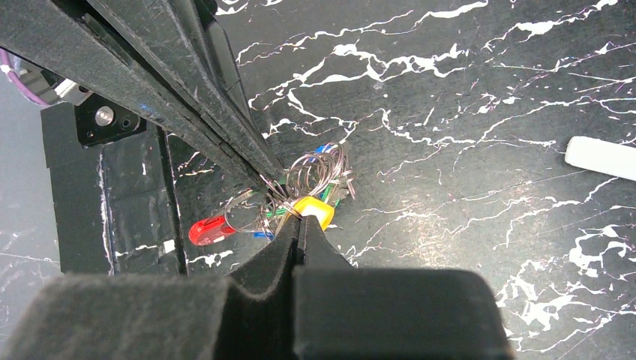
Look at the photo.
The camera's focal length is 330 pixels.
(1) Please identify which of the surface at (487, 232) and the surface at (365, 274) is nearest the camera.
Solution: surface at (365, 274)
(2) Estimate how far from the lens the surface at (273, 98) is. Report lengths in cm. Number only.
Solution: 30.0
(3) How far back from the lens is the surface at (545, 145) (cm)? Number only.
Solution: 25.9
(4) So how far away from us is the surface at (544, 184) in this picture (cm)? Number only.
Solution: 25.5
